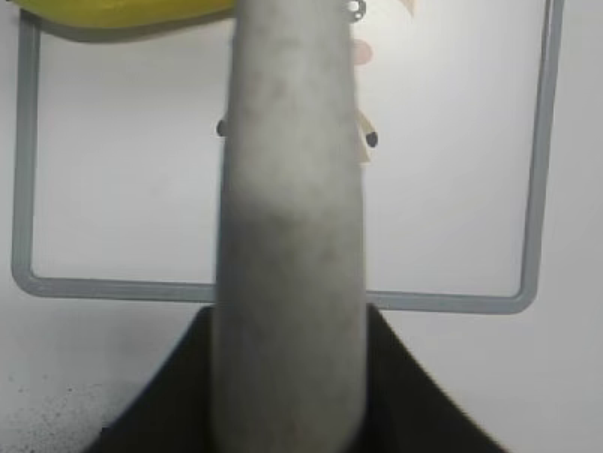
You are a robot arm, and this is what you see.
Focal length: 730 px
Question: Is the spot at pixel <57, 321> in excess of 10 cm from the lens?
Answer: Yes.

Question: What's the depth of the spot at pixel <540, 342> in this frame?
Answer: Its depth is about 32.9 cm.

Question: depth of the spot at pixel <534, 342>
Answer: About 32.8 cm from the camera.

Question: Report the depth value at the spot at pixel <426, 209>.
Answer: 31.4 cm from the camera.

